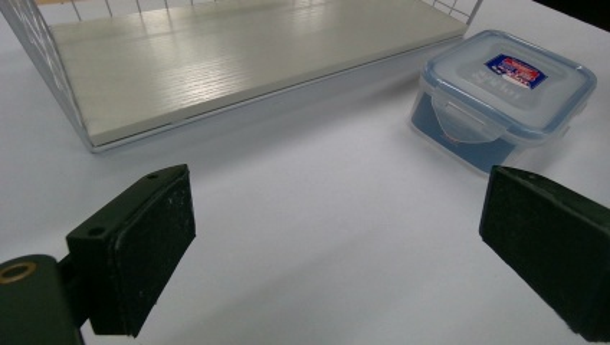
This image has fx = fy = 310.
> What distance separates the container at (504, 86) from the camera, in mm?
212mm
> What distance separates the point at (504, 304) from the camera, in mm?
167mm
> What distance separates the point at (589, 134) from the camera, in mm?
272mm
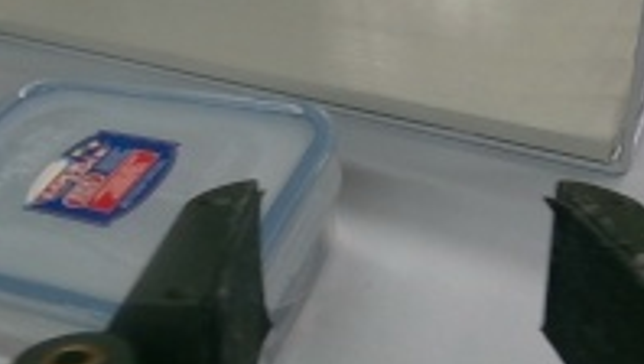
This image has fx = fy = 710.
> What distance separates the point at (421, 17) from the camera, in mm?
330mm
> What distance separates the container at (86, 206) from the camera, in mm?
197mm
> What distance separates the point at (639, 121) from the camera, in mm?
249mm
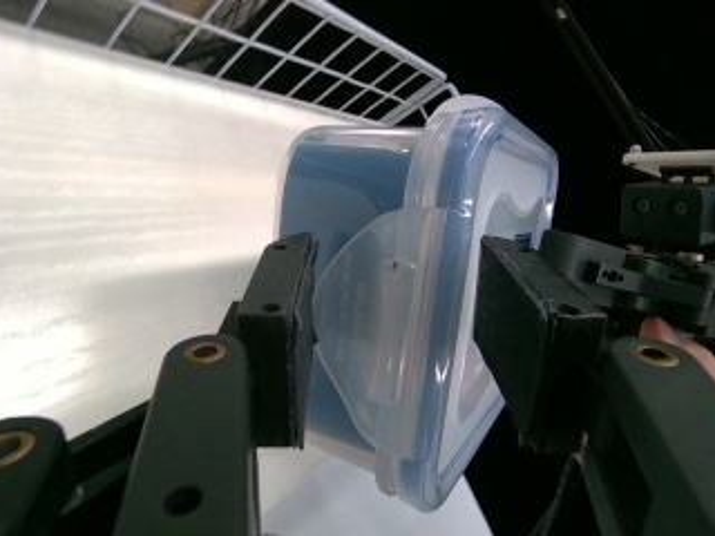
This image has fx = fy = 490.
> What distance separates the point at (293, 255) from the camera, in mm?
102mm
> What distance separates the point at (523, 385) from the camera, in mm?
83mm
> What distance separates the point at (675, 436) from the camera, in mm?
54mm
